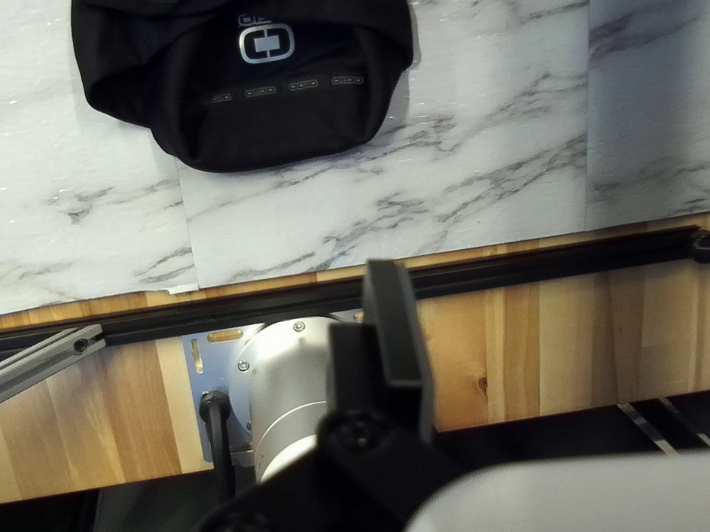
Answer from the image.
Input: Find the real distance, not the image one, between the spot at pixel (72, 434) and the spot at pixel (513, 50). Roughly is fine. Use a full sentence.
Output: Going straight from the spot at pixel (72, 434) to the spot at pixel (513, 50) covers 0.46 meters.
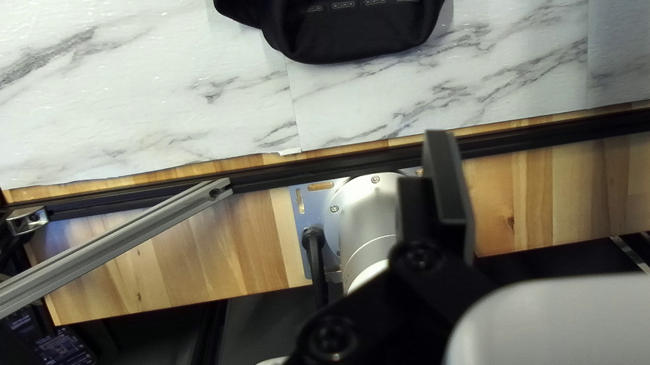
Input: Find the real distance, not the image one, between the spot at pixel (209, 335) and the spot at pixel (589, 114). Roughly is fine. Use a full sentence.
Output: Going straight from the spot at pixel (209, 335) to the spot at pixel (589, 114) covers 0.84 meters.
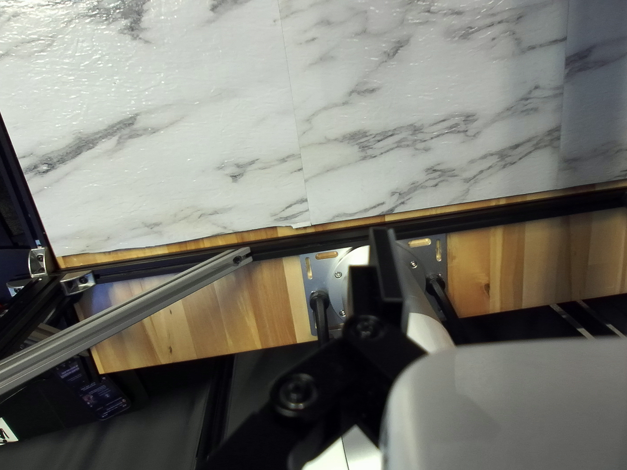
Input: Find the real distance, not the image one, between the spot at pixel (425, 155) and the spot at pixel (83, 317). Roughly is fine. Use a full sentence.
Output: Going straight from the spot at pixel (425, 155) to the spot at pixel (83, 317) covers 0.47 meters.
